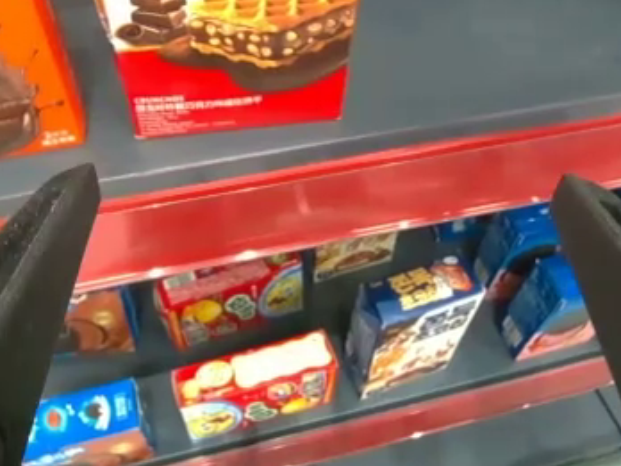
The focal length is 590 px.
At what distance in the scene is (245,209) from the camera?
0.254 m

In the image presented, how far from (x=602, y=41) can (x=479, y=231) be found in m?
0.353

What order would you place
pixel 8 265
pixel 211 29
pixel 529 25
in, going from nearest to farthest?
pixel 8 265 → pixel 211 29 → pixel 529 25

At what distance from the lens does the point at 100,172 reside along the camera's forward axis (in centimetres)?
24.2

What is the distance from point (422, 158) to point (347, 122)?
0.038 meters

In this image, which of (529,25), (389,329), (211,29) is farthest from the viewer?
(389,329)

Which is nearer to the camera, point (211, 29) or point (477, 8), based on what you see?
point (211, 29)

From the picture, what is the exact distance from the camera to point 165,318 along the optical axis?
56.5 centimetres

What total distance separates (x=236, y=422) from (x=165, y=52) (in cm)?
40.2

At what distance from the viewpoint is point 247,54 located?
23.0 centimetres

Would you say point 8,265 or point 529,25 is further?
point 529,25

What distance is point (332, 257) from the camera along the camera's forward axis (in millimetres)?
632

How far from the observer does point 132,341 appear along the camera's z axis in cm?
58.9

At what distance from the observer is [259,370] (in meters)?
0.517

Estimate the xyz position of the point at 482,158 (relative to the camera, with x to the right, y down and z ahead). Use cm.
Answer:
(8.0, -3.5, 27.9)

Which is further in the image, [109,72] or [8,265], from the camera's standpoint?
[109,72]

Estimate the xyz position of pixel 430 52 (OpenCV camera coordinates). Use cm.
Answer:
(6.3, -9.4, 30.9)

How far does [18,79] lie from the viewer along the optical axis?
0.213 meters

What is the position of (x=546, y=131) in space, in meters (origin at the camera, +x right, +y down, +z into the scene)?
(0.113, -0.049, 0.286)

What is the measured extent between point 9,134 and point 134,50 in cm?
6.5

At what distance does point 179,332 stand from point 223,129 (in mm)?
364

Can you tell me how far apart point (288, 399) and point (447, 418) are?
0.605ft

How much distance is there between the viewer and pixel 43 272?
0.097 meters
